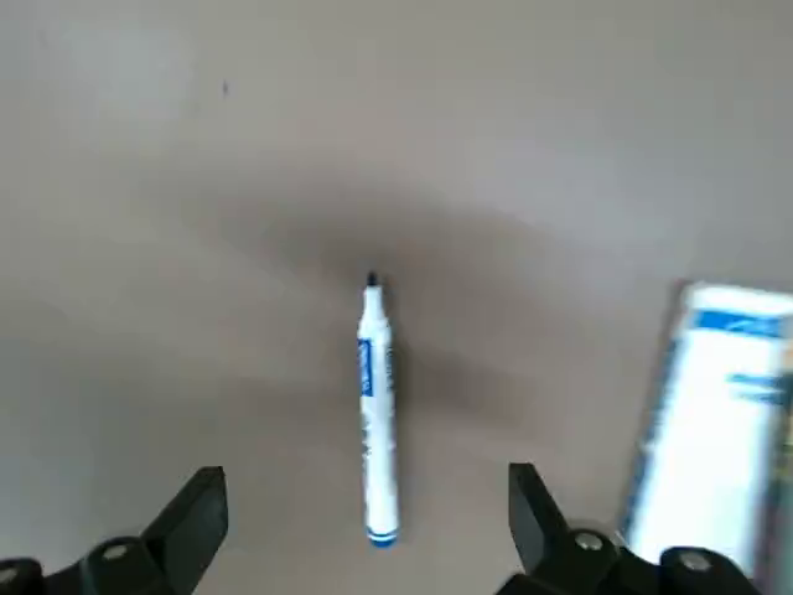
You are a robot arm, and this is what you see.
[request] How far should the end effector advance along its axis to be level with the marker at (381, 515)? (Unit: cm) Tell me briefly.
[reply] Roughly 7.7 cm.
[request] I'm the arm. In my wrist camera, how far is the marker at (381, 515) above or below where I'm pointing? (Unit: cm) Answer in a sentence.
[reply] Moving 6.2 cm down aligns it.
